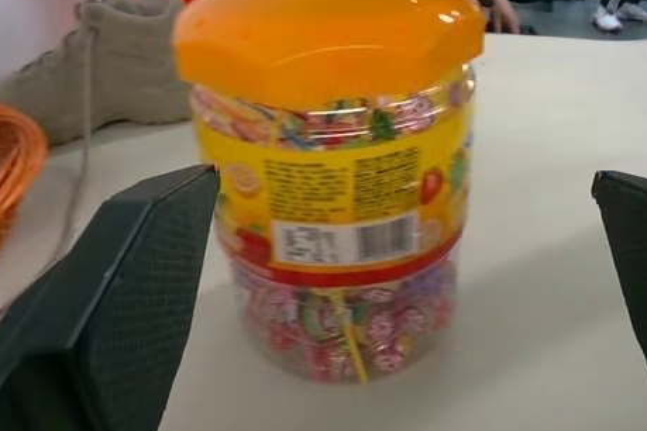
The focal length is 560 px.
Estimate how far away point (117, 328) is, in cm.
6.2
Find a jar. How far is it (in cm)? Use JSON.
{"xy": [331, 164], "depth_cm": 22.3}
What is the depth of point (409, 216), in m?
0.249
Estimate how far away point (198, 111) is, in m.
0.234
